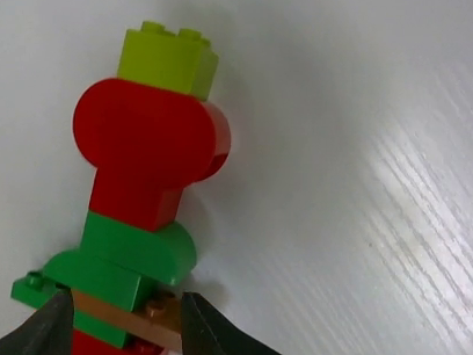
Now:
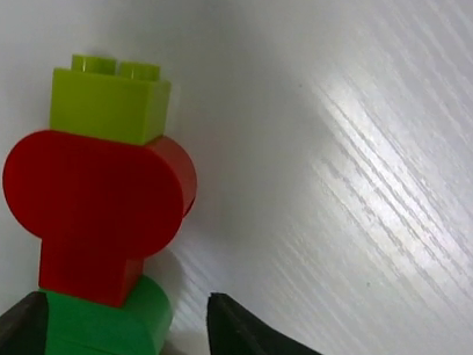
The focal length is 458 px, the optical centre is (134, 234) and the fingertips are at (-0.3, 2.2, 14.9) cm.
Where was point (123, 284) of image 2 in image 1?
[158, 211]
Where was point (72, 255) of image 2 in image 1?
[120, 183]
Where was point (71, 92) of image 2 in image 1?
[138, 48]
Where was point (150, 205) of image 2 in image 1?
[188, 143]
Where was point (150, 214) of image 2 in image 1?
[187, 150]
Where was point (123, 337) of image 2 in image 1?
[152, 259]
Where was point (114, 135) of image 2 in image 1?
[166, 84]
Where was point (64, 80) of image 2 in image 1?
[134, 39]
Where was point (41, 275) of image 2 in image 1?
[92, 200]
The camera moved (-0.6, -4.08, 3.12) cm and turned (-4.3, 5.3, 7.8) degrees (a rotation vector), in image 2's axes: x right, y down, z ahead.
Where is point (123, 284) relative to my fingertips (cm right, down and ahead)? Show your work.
Match in image 1: (158, 211)
Lens distortion: small
Corrected for the turn = (158, 211) rotated by (4.3, -5.3, -7.8) degrees = (110, 176)
Disparity in y = 176 - 284 = -108 px
Pixels from centre = 176 - 234 = -58 px
Depth = (focal length * move down - pixels from centre * move ahead) / disparity = (458 * (-4.08) - (-58) * 3.12) / (-108) = (-1868.64 - (-180.96)) / (-108) = -1687.68 / (-108) = 15.6 cm
Right of the camera = (x - centre x) * depth / focal length = (123 - 134) * 15.6 / 458 = -0.4 cm
Down from the camera = (y - centre y) * depth / focal length = (284 - 234) * 15.6 / 458 = 1.7 cm
Offset = (right, down, depth) - fingertips = (-0.4, 1.7, 15.6) - (-0.3, 2.2, 14.9) = (-0.1, -0.5, 0.7) cm
Between the fingers? maybe
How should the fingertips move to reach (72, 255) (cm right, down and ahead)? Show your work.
Match in image 1: (120, 183)
Lens distortion: small
Corrected for the turn = (120, 183) rotated by (4.3, -5.3, -7.8) degrees = (68, 153)
Disparity in y = 153 - 255 = -102 px
Pixels from centre = 153 - 234 = -81 px
Depth = (focal length * move down - pixels from centre * move ahead) / disparity = (458 * (-4.08) - (-81) * 3.12) / (-102) = (-1868.64 - (-252.72)) / (-102) = -1615.92 / (-102) = 15.8 cm
Right of the camera = (x - centre x) * depth / focal length = (72 - 134) * 15.8 / 458 = -2.1 cm
Down from the camera = (y - centre y) * depth / focal length = (255 - 234) * 15.8 / 458 = 0.7 cm
Offset = (right, down, depth) - fingertips = (-2.1, 0.7, 15.8) - (-0.3, 2.2, 14.9) = (-1.8, -1.5, 0.9) cm
Between the fingers? no
